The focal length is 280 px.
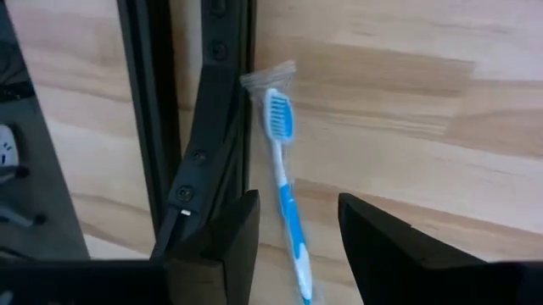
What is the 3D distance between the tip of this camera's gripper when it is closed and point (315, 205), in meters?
0.09

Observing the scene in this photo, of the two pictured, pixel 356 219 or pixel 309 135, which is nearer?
pixel 356 219

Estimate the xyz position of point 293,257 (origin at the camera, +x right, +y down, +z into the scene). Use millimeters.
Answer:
(15, 76, 202)

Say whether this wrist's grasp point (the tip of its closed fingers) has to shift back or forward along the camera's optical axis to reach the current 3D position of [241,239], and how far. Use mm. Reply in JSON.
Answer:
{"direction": "back", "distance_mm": 36}

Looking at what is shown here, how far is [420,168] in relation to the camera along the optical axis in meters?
0.16

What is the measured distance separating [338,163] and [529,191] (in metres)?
0.10

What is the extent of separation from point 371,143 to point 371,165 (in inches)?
0.58

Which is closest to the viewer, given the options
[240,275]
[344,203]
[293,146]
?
[240,275]

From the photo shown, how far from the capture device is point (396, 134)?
0.15 meters

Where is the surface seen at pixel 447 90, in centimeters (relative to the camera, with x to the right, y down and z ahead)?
(8.8, -3.3, 13.7)

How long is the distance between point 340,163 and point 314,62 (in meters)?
0.06

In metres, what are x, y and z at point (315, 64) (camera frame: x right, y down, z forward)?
(0.023, -0.050, 0.151)

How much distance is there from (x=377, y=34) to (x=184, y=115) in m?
0.13

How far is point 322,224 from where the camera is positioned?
19.9 centimetres

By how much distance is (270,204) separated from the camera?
205 mm

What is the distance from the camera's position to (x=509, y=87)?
0.424ft

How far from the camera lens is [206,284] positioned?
0.05 m

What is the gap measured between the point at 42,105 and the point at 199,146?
18.2 centimetres

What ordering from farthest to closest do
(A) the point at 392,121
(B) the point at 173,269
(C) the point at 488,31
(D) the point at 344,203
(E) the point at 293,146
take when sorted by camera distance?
(E) the point at 293,146, (A) the point at 392,121, (C) the point at 488,31, (D) the point at 344,203, (B) the point at 173,269

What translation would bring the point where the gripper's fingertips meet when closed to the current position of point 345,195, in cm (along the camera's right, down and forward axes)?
(1.7, -0.4, -0.5)

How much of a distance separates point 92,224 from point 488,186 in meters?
0.34

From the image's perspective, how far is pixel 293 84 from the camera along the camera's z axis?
16.0 centimetres

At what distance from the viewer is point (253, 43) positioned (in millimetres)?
151

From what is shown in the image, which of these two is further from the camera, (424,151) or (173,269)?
(424,151)

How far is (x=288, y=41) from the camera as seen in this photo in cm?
15.0

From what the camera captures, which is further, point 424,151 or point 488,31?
point 424,151

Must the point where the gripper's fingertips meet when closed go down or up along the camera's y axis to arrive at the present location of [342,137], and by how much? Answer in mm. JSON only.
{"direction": "up", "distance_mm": 30}
